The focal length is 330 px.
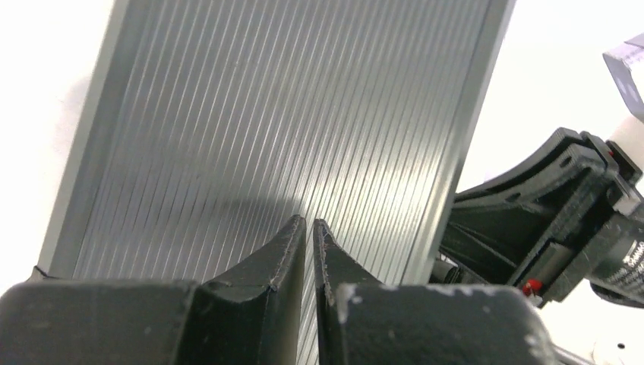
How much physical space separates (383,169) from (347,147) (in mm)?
23

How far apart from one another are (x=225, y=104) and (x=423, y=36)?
110mm

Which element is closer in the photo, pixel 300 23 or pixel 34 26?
pixel 300 23

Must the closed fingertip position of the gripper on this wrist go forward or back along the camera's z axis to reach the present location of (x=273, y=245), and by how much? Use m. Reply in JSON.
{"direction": "back", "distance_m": 0.045}

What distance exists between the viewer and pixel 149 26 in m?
0.162

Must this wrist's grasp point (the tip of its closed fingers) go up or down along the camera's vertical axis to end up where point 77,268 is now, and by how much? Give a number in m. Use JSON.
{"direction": "down", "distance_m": 0.024}

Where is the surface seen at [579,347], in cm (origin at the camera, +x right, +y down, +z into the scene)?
(33.9, 21.0, 42.5)

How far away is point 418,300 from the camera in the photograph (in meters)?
0.032

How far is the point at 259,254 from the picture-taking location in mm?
97

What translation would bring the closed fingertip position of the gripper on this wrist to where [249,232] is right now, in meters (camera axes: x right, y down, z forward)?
(-0.033, 0.008, 0.029)

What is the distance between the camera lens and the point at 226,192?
6.90 inches

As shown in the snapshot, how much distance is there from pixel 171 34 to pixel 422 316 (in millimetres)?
182

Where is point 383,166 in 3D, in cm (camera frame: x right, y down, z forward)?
(3.5, -1.1, 18.1)

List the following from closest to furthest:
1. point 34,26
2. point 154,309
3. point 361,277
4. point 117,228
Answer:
1. point 154,309
2. point 361,277
3. point 117,228
4. point 34,26

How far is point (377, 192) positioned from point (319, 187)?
0.033 metres

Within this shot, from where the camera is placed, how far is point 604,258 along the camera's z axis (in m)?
0.179

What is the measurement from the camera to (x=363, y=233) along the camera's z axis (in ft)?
0.615

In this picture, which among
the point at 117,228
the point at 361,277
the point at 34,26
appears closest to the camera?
the point at 361,277

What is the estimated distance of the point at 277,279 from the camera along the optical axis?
0.079 m

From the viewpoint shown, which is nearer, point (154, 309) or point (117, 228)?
point (154, 309)

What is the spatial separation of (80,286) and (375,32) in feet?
0.572

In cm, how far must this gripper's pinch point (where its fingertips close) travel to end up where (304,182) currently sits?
3.6

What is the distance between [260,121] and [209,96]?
1.13 inches

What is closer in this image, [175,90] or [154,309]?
[154,309]

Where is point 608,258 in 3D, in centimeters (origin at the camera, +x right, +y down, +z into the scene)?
(15.8, 3.9, 17.8)

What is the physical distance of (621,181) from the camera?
163 millimetres

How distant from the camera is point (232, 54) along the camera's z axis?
17.1 centimetres
